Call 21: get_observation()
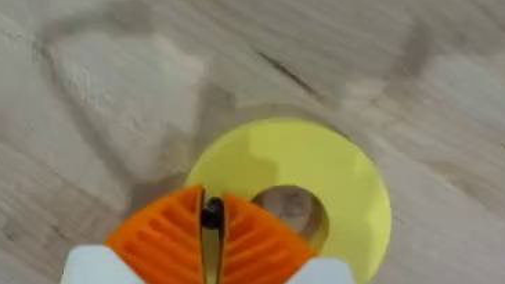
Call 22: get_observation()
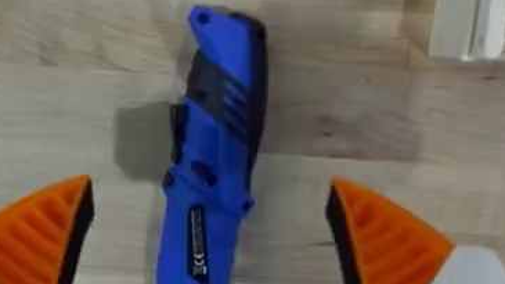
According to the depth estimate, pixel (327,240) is 0.346 m from the camera.
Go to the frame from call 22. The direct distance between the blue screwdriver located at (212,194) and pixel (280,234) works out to 0.072 m.
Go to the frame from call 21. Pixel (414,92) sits 0.225 m from the camera.
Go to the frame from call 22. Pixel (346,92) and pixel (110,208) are 0.170 m apart.
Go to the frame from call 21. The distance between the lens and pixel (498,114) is 0.230 m.
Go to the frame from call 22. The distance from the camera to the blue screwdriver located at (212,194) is 0.293 m.
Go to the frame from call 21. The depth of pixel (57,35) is 0.204 m.
